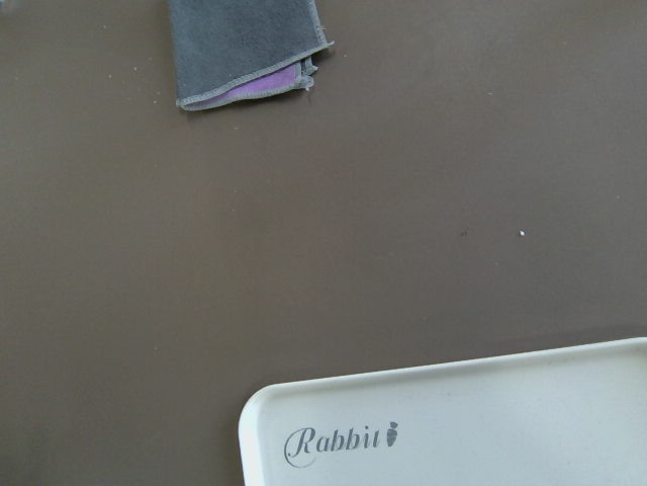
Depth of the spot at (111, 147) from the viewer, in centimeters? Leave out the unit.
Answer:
42.1
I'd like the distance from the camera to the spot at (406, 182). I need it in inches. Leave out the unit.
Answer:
13.6
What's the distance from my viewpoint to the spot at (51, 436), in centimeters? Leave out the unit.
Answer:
40.6
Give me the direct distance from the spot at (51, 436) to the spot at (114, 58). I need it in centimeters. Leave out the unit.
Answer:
34.3
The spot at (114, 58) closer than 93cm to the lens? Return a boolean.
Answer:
True
